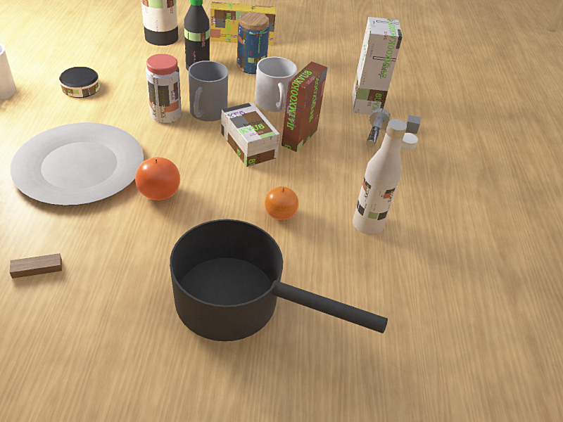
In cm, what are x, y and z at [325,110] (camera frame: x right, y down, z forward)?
(10.4, -23.9, 128.6)

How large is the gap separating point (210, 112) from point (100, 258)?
43.4 centimetres

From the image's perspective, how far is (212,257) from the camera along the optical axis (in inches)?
36.60

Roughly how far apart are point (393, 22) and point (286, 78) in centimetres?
26.2

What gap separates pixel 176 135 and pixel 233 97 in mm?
196

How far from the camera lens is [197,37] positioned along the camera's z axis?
50.34 inches

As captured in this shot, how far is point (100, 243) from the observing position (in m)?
0.941

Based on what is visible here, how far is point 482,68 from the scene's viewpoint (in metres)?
1.494

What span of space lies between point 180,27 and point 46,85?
1.395 ft

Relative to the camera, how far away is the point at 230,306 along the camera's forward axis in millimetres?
761

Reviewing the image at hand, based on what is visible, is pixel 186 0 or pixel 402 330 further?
pixel 186 0

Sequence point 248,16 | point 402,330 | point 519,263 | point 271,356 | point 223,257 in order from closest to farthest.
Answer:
point 271,356
point 402,330
point 223,257
point 519,263
point 248,16

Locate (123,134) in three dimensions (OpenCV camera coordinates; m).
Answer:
(-0.329, -0.159, 1.133)

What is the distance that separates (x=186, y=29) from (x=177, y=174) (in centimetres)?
45.3

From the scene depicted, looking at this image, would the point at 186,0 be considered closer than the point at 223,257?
No

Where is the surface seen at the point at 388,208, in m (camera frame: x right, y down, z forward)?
(0.193, -0.004, 0.977)

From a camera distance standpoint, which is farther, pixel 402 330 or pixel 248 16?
pixel 248 16

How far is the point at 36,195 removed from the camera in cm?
99.0

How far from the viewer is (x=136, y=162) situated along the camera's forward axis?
1076 mm

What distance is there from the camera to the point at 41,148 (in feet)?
3.563

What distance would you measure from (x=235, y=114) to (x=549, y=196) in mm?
678

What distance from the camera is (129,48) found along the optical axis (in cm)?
140.3

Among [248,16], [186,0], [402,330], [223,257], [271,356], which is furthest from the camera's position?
[186,0]
